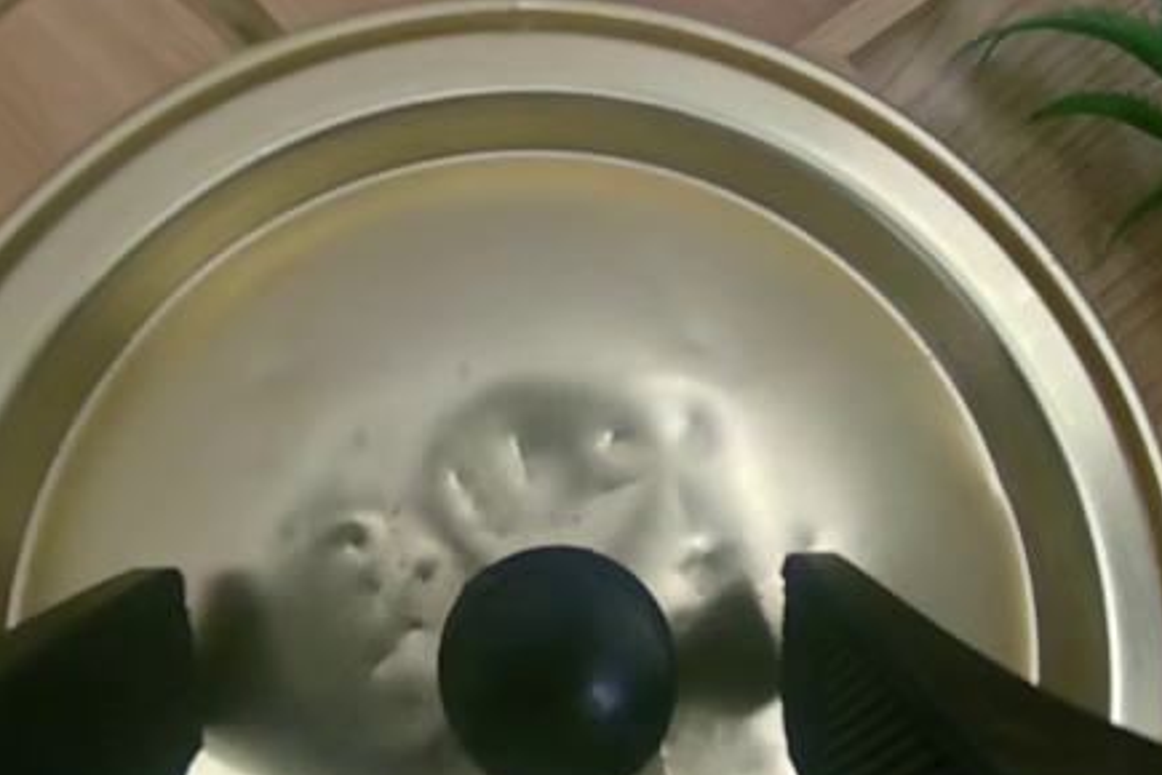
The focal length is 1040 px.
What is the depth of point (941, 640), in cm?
9.3
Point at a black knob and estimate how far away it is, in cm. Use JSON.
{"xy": [559, 672], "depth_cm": 10.1}
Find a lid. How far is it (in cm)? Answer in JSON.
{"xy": [543, 303], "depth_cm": 13.7}
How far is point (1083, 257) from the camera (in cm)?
21.8
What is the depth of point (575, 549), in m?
0.124
